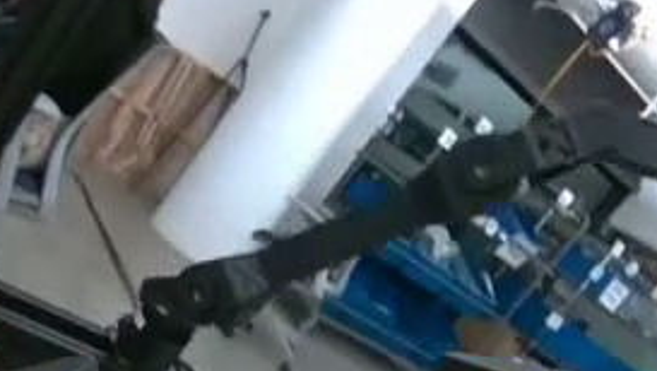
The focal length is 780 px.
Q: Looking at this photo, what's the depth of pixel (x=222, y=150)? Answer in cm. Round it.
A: 494 centimetres.
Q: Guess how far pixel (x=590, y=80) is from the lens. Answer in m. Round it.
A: 5.62 metres.
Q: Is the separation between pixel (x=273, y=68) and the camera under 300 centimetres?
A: No.
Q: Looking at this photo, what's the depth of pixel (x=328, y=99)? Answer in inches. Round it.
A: 195 inches.
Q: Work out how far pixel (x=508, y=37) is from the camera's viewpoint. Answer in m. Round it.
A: 5.55 metres.
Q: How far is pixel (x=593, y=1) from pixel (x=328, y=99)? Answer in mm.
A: 1901 millimetres.
